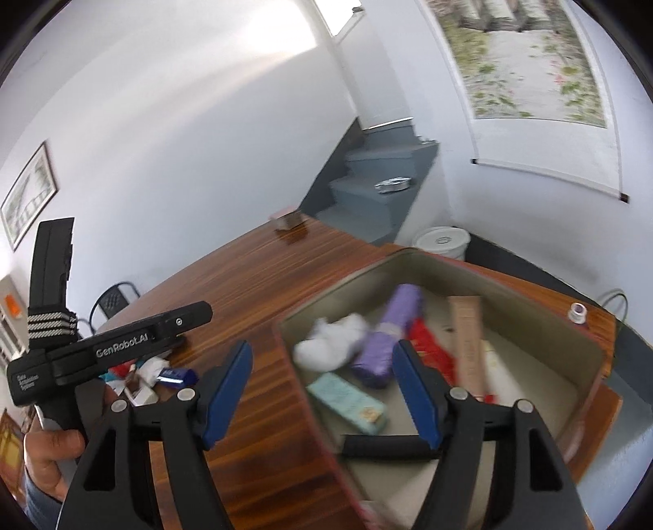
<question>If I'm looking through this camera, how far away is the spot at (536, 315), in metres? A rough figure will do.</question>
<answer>~0.14 metres</answer>
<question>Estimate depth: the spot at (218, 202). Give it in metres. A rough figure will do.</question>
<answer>~1.81 metres</answer>
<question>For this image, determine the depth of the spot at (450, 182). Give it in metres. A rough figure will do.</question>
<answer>~1.22 metres</answer>
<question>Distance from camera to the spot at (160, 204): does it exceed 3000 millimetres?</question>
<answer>No</answer>
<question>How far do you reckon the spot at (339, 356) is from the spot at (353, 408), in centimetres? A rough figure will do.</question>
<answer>~5 centimetres</answer>
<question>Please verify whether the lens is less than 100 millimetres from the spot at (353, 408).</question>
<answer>No</answer>
